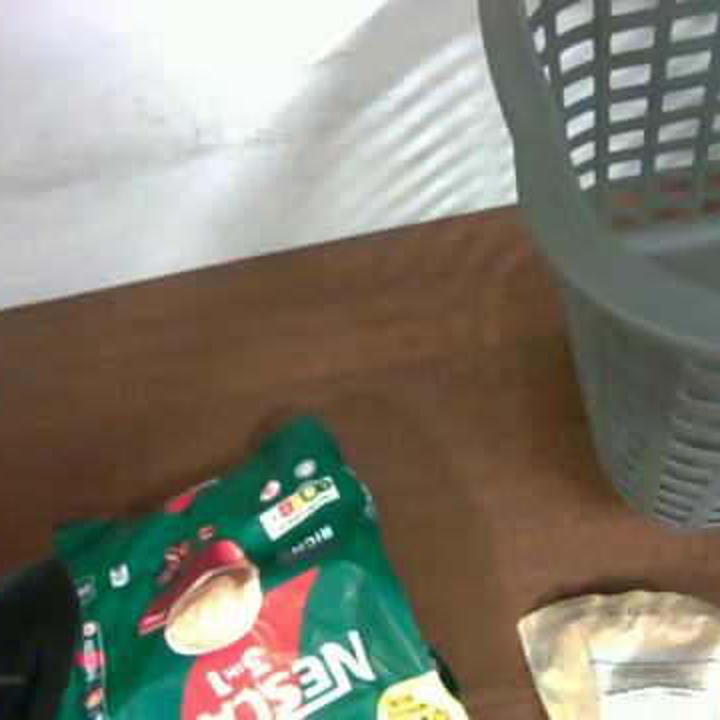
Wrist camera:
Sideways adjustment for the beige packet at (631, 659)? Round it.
It comes to 4 inches to the right.

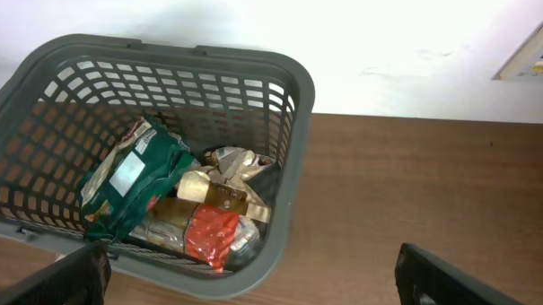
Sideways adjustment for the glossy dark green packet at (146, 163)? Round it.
It comes to 6 inches to the left.

